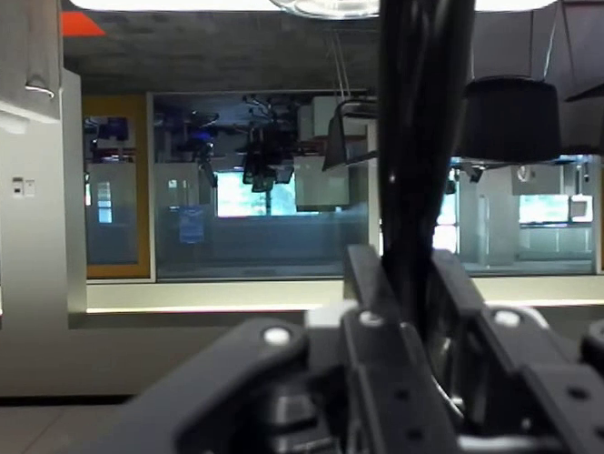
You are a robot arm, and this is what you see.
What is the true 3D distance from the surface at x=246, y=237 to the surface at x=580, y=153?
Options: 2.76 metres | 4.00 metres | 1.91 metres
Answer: 4.00 metres
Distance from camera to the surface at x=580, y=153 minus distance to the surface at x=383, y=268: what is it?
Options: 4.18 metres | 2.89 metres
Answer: 2.89 metres
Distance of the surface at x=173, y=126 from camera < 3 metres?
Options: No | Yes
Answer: No
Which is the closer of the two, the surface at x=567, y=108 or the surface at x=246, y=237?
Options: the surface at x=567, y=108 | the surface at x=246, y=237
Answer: the surface at x=567, y=108
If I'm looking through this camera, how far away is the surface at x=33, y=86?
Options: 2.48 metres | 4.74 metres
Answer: 2.48 metres
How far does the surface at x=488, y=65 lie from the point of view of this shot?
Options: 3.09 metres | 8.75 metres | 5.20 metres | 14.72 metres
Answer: 3.09 metres
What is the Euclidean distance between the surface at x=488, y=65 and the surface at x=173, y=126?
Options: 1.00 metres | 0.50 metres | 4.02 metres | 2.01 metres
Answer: 4.02 metres
